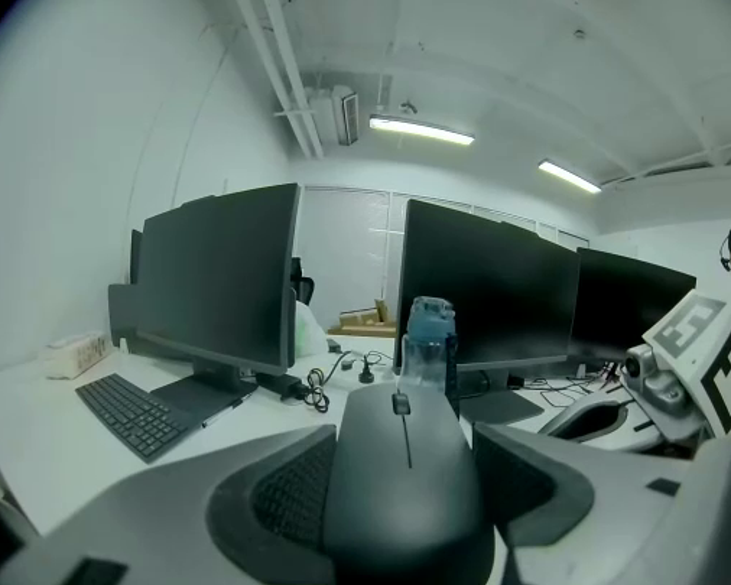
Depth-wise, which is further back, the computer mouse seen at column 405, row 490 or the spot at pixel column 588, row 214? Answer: spot at pixel column 588, row 214
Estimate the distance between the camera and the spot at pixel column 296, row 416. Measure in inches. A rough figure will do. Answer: 16
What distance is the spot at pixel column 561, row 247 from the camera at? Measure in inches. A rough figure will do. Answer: 17
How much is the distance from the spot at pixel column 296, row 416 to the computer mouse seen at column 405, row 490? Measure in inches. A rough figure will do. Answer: 17
